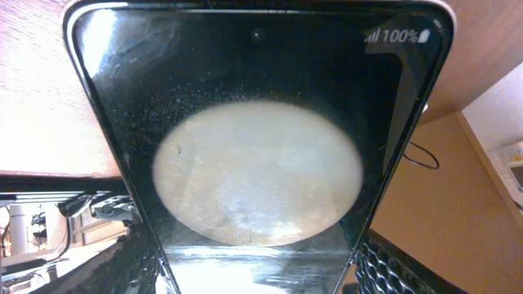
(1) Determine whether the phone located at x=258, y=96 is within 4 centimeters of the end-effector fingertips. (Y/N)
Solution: N
